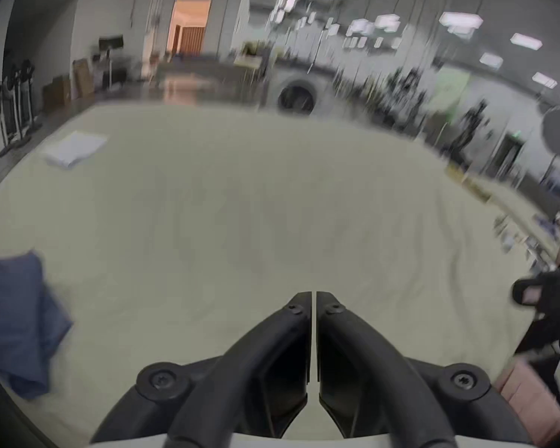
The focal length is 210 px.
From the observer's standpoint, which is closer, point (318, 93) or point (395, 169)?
point (395, 169)

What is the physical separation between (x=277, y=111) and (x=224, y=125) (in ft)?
4.245

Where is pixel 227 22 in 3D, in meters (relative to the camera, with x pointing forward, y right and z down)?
(3.964, -1.732, -5.406)

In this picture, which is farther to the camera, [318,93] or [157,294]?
[318,93]

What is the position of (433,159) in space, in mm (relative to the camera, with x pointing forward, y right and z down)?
(1008, 922, -376)

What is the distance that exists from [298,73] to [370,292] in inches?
72.85

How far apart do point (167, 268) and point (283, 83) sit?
6.006ft

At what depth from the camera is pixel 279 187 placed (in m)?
0.440

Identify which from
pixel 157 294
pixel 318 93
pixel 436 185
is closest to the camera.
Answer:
pixel 157 294

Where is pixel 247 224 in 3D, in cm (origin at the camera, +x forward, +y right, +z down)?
(34.5, -5.3, 0.1)

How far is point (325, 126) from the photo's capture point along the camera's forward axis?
888 millimetres

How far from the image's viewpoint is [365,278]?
1.009ft

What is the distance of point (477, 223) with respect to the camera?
52.3 cm

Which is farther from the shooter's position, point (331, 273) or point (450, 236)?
point (450, 236)

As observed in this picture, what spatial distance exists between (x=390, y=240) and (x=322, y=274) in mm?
182

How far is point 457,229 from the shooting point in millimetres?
464

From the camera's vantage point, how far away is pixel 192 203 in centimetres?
35.1

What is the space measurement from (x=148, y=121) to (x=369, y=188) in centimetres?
72.6

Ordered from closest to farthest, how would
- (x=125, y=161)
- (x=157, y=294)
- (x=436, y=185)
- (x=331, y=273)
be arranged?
(x=157, y=294) → (x=331, y=273) → (x=125, y=161) → (x=436, y=185)

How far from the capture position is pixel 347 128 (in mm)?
980

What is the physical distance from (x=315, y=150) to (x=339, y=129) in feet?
1.307

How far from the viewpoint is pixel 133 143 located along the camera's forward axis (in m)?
0.453

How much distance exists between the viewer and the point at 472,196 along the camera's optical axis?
722 mm
